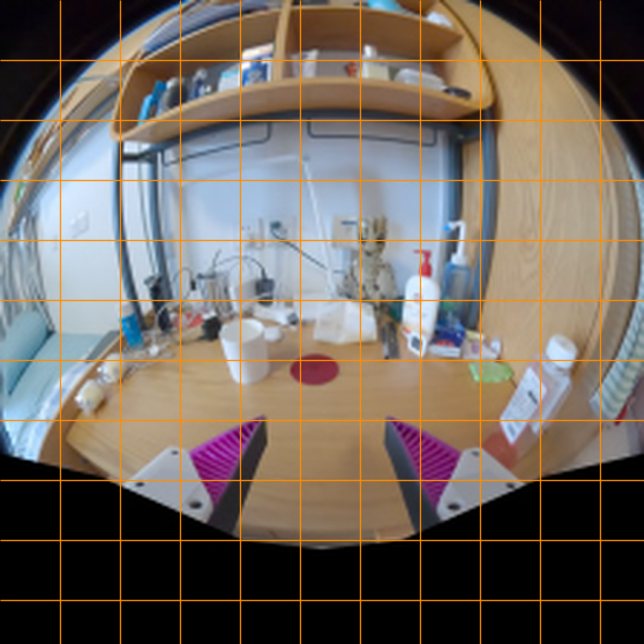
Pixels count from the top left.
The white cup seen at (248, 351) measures 7 centimeters across.
